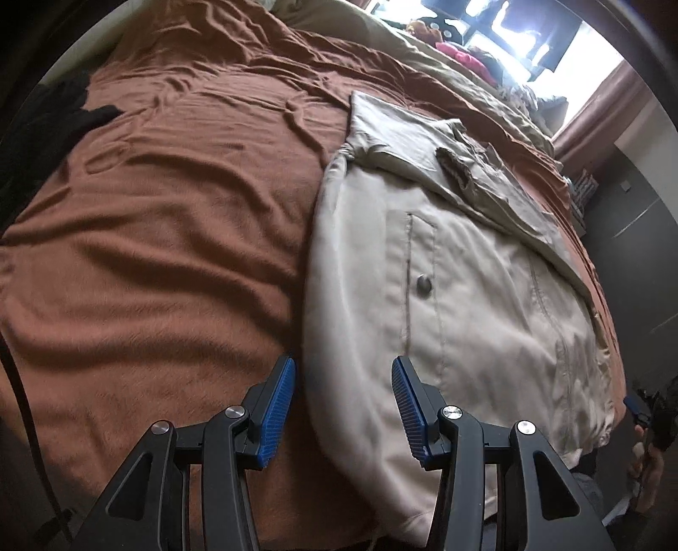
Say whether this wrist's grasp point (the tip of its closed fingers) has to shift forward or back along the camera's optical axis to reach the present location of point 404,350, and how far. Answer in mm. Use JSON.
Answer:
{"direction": "forward", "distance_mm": 31}

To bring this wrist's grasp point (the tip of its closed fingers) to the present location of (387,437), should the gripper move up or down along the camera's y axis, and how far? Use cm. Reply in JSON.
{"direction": "down", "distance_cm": 4.3}

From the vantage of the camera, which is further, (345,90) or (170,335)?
(345,90)

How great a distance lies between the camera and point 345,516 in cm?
10.0

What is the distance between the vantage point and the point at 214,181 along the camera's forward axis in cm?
17.6

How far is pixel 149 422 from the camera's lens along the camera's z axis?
8.8cm

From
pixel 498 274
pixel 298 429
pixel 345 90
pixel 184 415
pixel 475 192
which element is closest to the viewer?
pixel 184 415

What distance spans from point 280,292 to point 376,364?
0.072 metres

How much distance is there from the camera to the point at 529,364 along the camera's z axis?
0.628 ft

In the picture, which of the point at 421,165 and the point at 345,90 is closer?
the point at 421,165

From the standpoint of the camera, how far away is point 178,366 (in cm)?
11.0

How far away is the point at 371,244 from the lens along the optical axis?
197mm

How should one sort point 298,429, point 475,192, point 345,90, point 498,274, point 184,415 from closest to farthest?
point 184,415 → point 298,429 → point 498,274 → point 475,192 → point 345,90

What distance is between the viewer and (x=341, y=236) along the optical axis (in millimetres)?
185

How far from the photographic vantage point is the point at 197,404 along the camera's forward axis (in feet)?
0.346

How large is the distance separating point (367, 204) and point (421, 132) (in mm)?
297

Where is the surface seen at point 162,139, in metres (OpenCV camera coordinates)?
(-0.175, -0.152, 0.178)

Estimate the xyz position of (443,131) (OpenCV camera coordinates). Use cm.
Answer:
(21.9, -34.1, 44.1)

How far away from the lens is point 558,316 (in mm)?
280

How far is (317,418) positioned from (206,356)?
6.5cm

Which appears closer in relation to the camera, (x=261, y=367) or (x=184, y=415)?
(x=184, y=415)

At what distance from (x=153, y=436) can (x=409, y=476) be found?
0.124 meters

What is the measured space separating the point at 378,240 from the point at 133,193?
20.3 centimetres

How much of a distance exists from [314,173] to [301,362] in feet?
0.571

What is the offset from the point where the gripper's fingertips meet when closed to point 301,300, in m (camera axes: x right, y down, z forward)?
(-0.023, -0.030, 0.028)

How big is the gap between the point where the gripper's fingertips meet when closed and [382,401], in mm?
36

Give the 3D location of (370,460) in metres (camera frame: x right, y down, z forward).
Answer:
(0.015, 0.080, 0.105)
